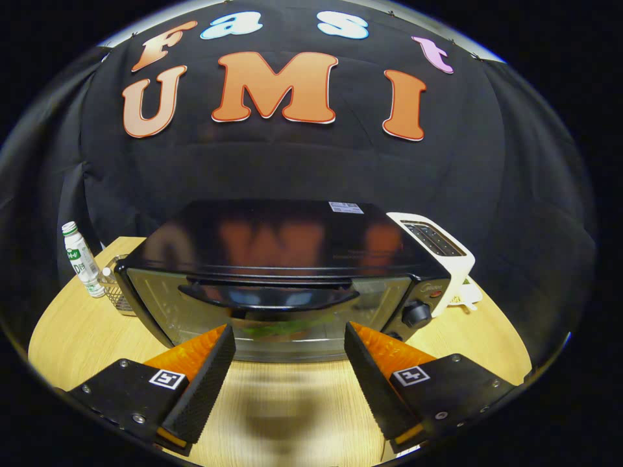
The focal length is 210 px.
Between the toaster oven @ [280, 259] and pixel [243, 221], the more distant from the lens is pixel [243, 221].
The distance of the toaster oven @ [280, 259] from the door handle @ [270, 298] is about 0.042 m.
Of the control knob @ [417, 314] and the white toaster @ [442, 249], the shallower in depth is the control knob.
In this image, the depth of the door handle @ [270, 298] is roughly 0.134 m.
